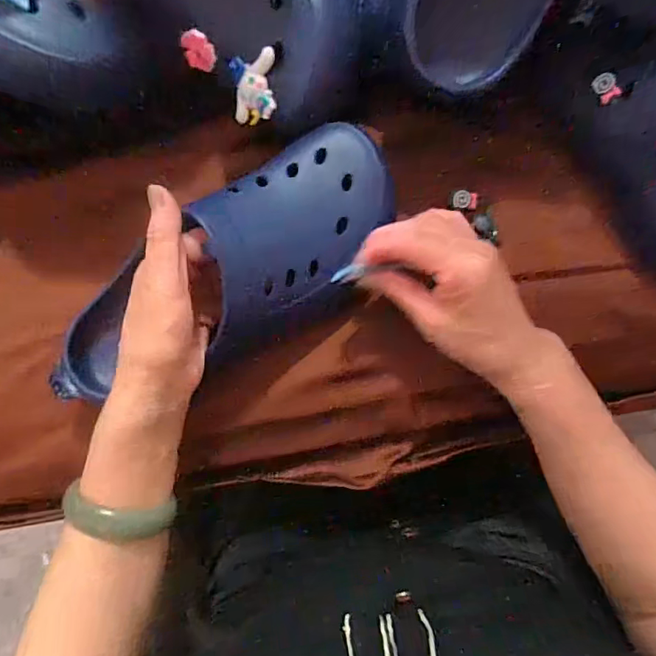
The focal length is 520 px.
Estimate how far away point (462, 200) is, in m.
0.39
